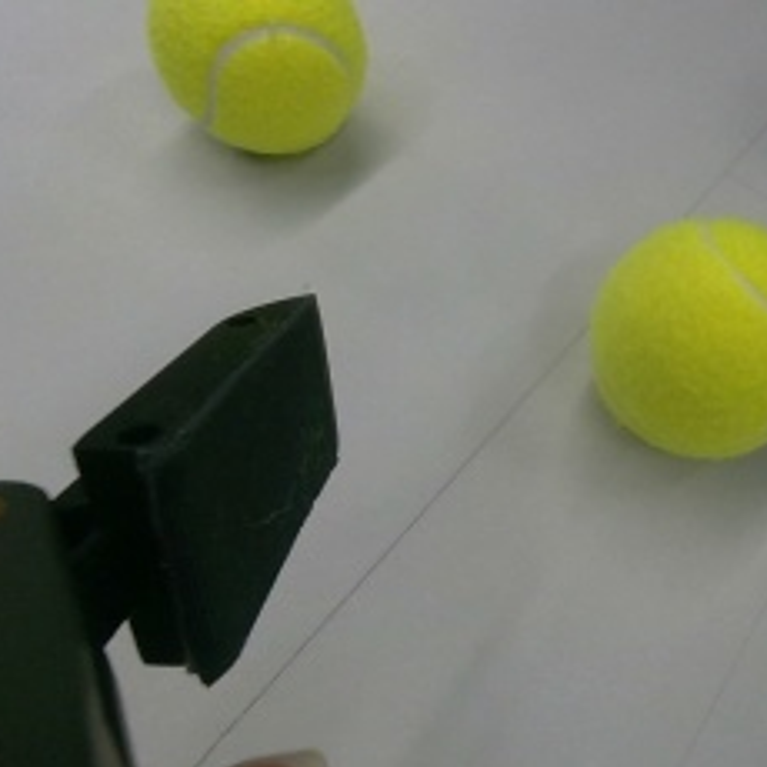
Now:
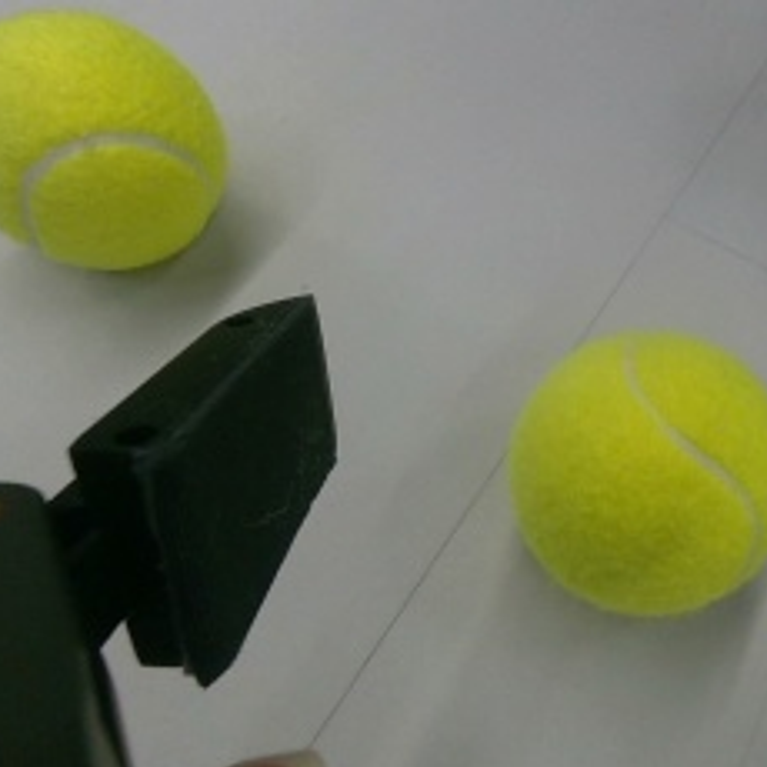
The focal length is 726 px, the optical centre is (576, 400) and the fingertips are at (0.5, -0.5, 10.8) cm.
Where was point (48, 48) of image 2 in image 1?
out of view
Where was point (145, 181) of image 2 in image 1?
[308, 71]
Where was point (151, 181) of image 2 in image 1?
[313, 72]
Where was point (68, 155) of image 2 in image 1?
[256, 38]
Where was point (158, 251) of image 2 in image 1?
[304, 140]
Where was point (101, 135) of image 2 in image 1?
[284, 26]
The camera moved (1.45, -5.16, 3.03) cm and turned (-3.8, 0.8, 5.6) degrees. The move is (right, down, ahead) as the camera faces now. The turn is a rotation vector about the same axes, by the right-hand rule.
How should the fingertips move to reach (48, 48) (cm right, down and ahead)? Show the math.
Same point in image 1: out of view, so can't triangulate
Depth by eye ≈ 17.2 cm
Right of the camera ≈ -12.7 cm
Down from the camera ≈ -8.4 cm
Offset = (right, down, depth) - fingertips = (-12.7, -8.4, 17.2) - (0.5, -0.5, 10.8) = (-13.2, -7.9, 6.4) cm
Between the fingers? no
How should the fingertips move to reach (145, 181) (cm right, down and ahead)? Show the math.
Same point in image 1: (308, 71)
Lens distortion: small
With the camera's turn undone = (308, 71) rotated by (3.8, -0.8, -5.6) degrees = (253, 39)
Shift in y = 39 - 181 = -142 px
Pixels from centre = 39 - 400 = -361 px
Depth = (focal length × move down - pixels from centre × move ahead) / shift = (726 × (-5.16) - (-361) × 3.03) / (-142) = (-3746.16 - (-1093.83)) / (-142) = -2652.33 / (-142) = 18.7 cm
Right of the camera = (x - centre x) × depth / focal length = (145 - 576) × 18.7 / 726 = -11.1 cm
Down from the camera = (y - centre y) × depth / focal length = (181 - 400) × 18.7 / 726 = -5.6 cm
Offset = (right, down, depth) - fingertips = (-11.1, -5.6, 18.7) - (0.5, -0.5, 10.8) = (-11.6, -5.1, 7.9) cm
Between the fingers? no
